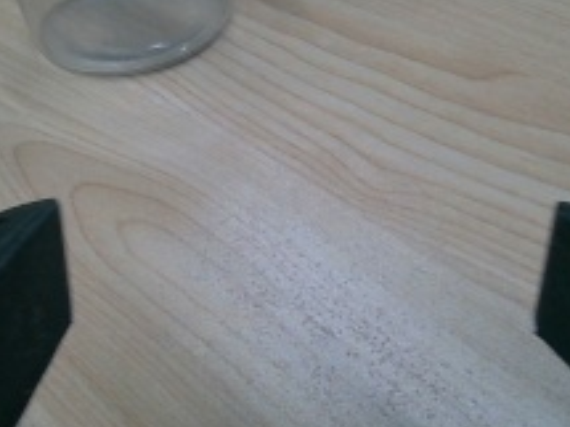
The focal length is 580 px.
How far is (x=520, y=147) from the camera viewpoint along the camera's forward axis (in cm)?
17.7

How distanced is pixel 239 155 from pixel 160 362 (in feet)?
0.228

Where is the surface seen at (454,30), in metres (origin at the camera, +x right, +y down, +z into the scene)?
(0.062, -0.068, 0.216)

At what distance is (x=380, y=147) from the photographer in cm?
17.8

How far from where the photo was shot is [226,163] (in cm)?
17.4

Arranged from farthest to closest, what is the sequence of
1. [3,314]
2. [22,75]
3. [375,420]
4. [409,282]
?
[22,75] > [409,282] > [375,420] > [3,314]

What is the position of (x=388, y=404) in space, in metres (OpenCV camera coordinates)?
(0.022, 0.042, 0.127)

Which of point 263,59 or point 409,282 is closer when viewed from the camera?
point 409,282

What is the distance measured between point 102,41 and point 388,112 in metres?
0.098

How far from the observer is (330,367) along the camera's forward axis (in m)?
0.133

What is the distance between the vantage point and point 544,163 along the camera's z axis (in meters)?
0.173

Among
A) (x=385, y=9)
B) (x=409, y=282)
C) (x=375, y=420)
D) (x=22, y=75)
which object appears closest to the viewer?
(x=375, y=420)

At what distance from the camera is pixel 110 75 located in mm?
202

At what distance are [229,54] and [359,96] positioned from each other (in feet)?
0.169

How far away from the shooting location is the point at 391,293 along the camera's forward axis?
0.476ft

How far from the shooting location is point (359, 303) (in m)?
0.143

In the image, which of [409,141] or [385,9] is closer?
[409,141]

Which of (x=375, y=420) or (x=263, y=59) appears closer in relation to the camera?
(x=375, y=420)

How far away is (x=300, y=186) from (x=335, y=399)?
6.3 centimetres

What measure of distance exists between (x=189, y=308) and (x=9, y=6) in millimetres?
169

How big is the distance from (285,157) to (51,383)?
9.0 centimetres

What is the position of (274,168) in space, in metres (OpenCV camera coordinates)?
(-0.003, -0.013, 0.173)

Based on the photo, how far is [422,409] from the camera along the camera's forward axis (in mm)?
127
